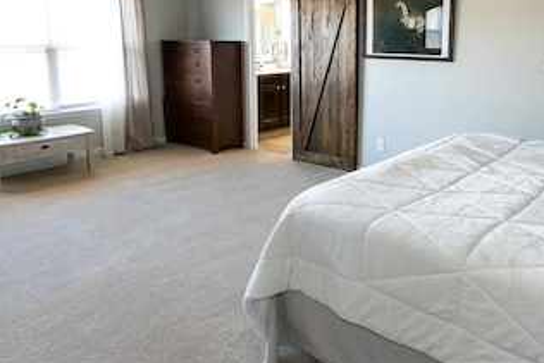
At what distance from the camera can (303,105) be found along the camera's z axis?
5379 mm

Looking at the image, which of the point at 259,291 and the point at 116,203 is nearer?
the point at 259,291

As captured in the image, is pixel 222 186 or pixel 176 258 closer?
pixel 176 258

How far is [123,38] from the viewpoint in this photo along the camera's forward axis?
5948mm

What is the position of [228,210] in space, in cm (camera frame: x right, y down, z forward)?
(-34, 22, 412)

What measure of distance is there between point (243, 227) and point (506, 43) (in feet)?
8.67

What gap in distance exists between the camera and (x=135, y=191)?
469 cm

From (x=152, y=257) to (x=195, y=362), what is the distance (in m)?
1.17

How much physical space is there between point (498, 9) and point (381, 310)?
3.11 metres

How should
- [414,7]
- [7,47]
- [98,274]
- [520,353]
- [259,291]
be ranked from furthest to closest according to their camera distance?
[7,47], [414,7], [98,274], [259,291], [520,353]

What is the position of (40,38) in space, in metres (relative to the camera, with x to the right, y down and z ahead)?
(-2.50, -1.60, 5.46)

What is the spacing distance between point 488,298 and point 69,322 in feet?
6.86

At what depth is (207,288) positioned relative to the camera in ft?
9.62

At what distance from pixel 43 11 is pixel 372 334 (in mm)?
5186

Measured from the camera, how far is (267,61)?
322 inches

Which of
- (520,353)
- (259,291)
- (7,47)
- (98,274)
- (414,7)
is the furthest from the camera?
(7,47)

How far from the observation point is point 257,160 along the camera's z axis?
5.69 m

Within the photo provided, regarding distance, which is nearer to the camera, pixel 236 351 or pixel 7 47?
pixel 236 351

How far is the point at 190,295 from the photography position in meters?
2.87

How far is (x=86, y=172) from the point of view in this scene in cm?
540

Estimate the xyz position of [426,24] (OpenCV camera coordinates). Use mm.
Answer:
(1439, -1457, 4166)

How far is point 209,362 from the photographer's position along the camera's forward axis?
2.31 metres

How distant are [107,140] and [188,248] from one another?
312cm
